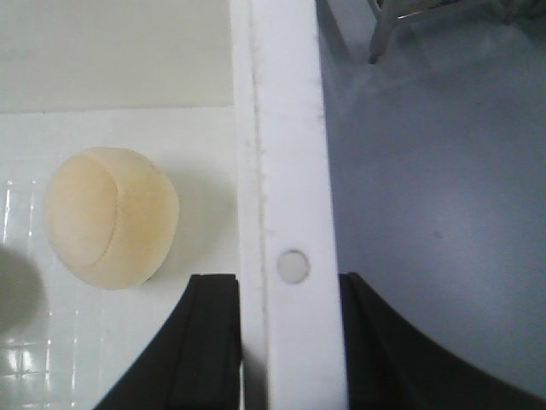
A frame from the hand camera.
[request] I need the depth offset of point 454,226 relative to point 84,74, please. Report lengths in meters. Answer in JSON.
[reply] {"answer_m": 0.92}
[request] How far does point 66,222 lie from the point of view of this shot? Report lengths in meters. Answer in JSON.
[reply] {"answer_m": 0.25}
[request] What's the camera's distance to point 517,165? Report lengths in meters. Answer in JSON.
[reply] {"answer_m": 1.23}
